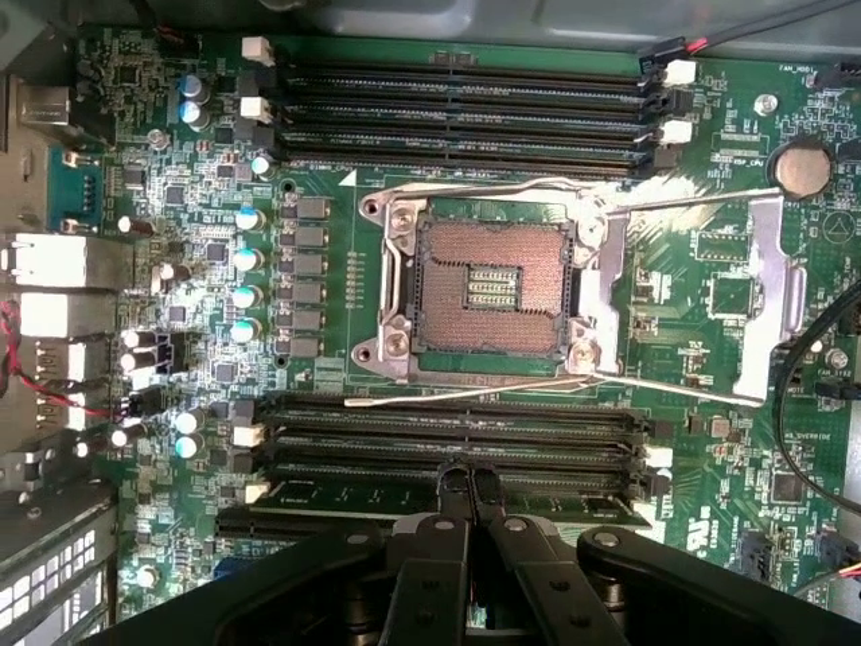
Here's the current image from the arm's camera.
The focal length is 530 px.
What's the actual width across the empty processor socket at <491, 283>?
5.6 cm
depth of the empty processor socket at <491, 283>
20.0 cm
